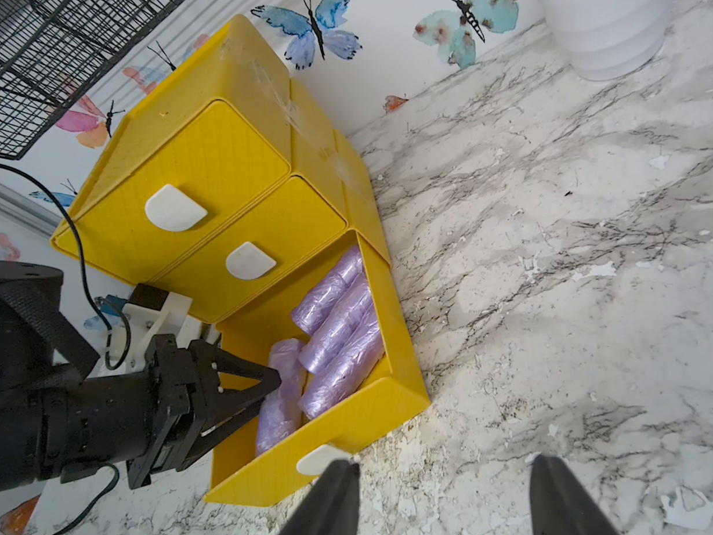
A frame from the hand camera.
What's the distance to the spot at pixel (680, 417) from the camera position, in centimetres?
20.5
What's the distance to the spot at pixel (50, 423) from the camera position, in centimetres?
26.5
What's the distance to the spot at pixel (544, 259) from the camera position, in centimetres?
31.7
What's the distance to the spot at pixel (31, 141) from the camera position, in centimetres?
57.9
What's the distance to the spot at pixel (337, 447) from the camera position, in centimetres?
32.9
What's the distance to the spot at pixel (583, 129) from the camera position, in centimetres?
35.8
